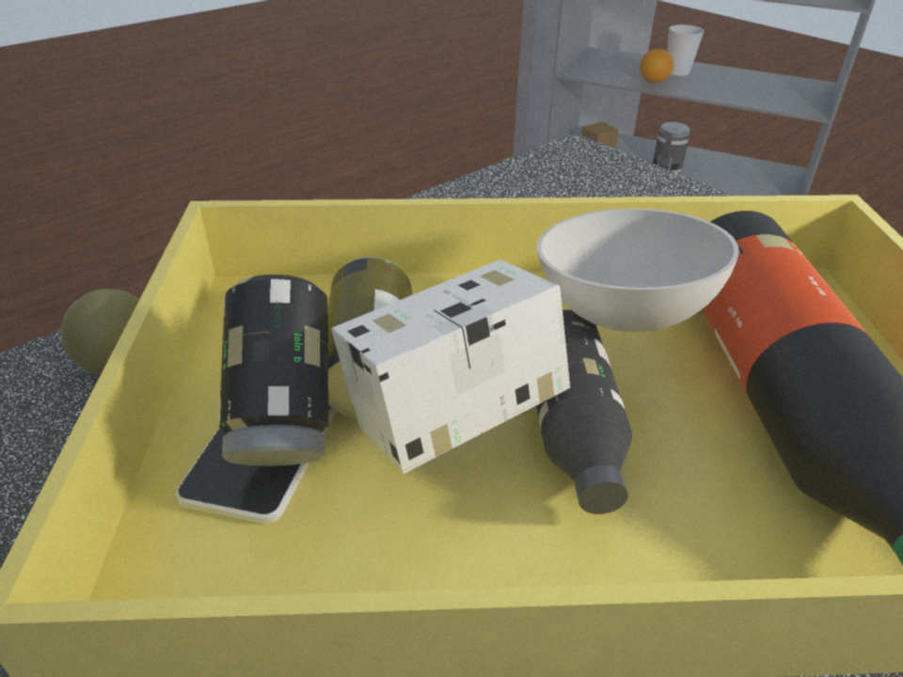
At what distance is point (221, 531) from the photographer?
0.444 metres

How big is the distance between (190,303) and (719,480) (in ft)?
1.409

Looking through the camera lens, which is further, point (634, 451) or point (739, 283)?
point (739, 283)

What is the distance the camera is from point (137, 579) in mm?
417

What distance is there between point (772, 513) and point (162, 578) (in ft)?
1.237

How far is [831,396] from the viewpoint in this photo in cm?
43.1

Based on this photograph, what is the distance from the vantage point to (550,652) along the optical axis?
354mm

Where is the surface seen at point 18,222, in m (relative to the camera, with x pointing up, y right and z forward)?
(0.405, -1.508, 2.506)

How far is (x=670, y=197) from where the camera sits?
648mm

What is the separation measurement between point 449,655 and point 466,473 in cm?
14.7

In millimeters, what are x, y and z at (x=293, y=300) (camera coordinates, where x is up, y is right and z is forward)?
(24, -98, 447)

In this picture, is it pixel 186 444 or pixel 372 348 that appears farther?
pixel 186 444

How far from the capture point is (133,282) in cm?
222.1

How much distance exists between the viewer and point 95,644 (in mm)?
332

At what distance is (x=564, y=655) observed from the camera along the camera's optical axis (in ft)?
1.170

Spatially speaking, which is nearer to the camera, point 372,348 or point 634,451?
point 372,348

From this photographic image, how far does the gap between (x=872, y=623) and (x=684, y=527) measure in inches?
4.66
